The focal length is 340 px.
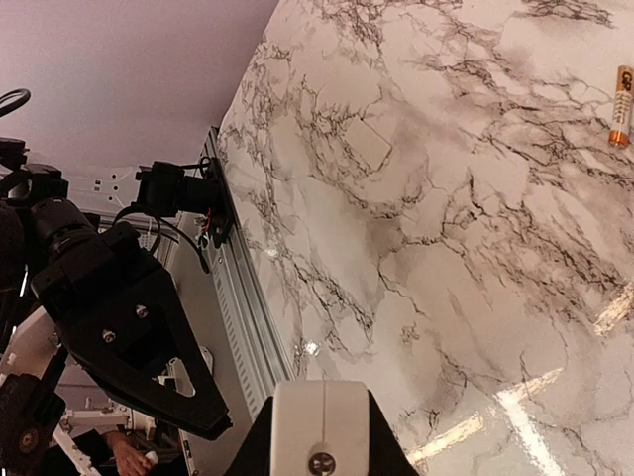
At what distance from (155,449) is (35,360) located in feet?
3.025

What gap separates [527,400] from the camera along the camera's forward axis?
143 mm

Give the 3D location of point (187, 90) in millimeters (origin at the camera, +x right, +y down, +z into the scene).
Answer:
(-251, -298, 632)

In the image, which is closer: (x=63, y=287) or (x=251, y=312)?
(x=63, y=287)

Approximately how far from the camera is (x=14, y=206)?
0.612 ft

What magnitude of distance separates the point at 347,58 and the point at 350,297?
0.238 m

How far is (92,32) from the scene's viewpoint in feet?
1.550

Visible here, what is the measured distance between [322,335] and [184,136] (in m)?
0.585

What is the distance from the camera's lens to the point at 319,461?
2.14 inches

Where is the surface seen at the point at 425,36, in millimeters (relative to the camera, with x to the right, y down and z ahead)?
(94, -161, 234)

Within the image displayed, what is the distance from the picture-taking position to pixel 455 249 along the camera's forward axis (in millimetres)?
200

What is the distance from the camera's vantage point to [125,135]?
65.0 cm

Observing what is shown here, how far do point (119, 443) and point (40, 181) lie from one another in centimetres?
92.8

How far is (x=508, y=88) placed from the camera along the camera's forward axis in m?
0.173

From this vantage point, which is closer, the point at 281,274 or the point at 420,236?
the point at 420,236

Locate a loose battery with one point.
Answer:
[622,104]

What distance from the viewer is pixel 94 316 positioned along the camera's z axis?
13.7 centimetres

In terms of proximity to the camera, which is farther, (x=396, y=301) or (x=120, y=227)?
(x=396, y=301)
